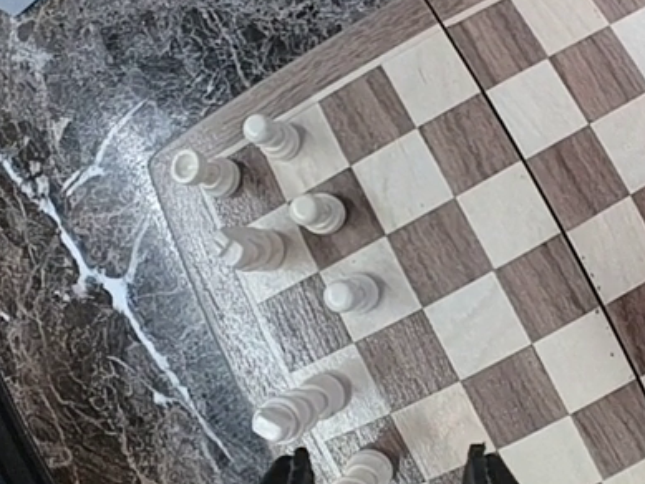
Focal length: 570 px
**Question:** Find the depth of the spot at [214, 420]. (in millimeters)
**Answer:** The depth of the spot at [214, 420] is 261 millimeters.

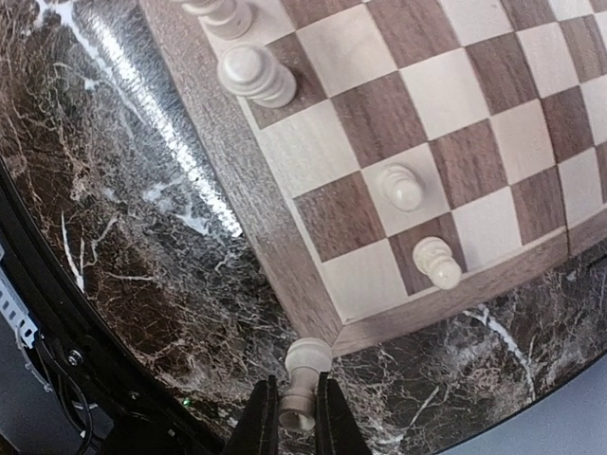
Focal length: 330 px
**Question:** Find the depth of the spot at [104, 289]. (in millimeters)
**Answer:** The depth of the spot at [104, 289] is 188 millimeters.

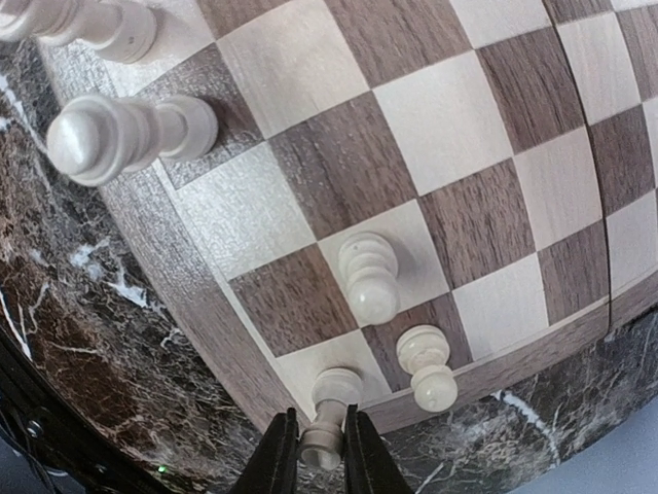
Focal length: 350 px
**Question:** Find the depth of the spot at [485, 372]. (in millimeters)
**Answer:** The depth of the spot at [485, 372] is 110 millimeters.

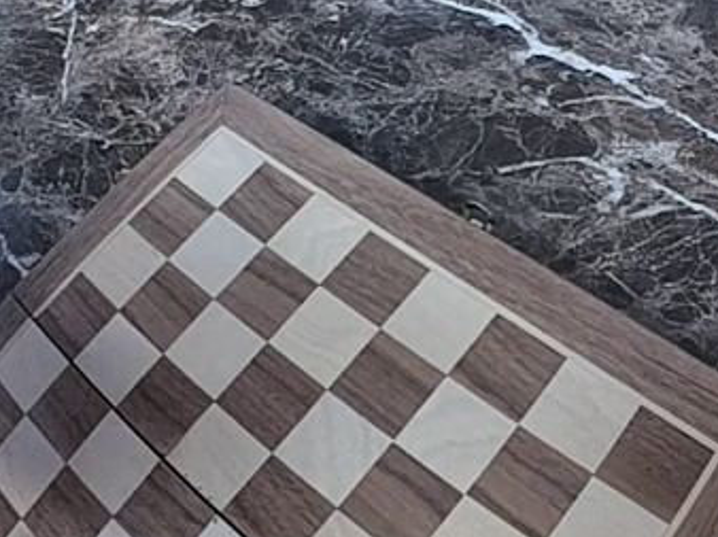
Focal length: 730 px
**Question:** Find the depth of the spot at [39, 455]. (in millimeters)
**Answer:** The depth of the spot at [39, 455] is 265 millimeters.

